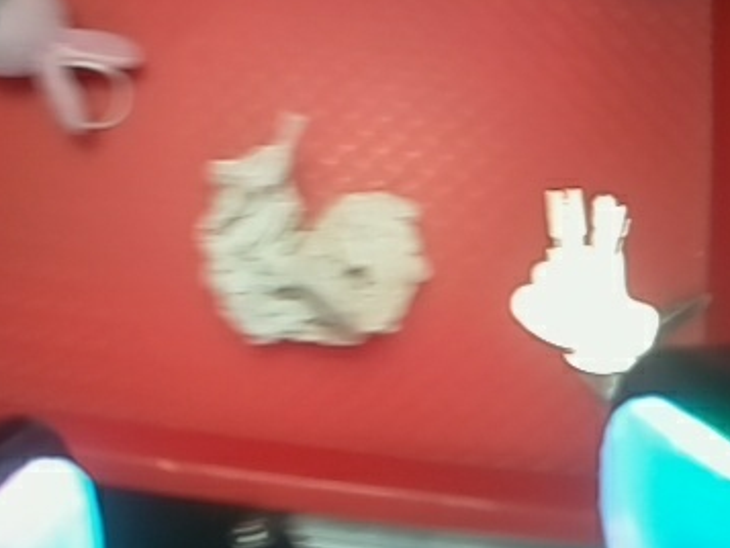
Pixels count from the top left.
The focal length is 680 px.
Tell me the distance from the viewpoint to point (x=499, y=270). 23.7 centimeters
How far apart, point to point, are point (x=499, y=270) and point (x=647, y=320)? 5.3 centimeters
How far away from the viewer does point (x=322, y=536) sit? 23.4 centimeters
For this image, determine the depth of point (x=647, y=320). 23.3 centimeters
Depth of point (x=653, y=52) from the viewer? 24.4 centimeters
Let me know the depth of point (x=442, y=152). 24.0 centimeters
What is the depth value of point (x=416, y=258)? 21.9 centimeters
